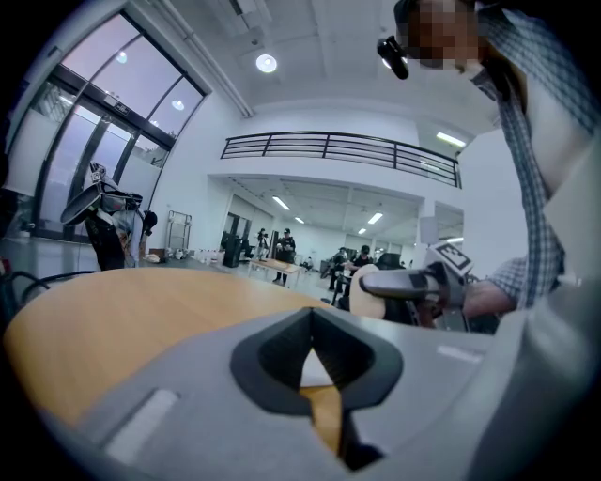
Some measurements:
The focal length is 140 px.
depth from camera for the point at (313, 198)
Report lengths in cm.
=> 389.0 cm, roughly.
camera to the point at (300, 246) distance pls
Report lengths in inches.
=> Estimated at 201.2 in.
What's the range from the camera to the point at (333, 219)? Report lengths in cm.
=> I'd say 491.1 cm.
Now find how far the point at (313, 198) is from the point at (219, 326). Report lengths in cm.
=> That's roughly 387.8 cm.
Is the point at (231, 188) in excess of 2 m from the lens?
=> yes
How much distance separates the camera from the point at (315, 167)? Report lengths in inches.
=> The camera is 92.4 in from the point at (315, 167).
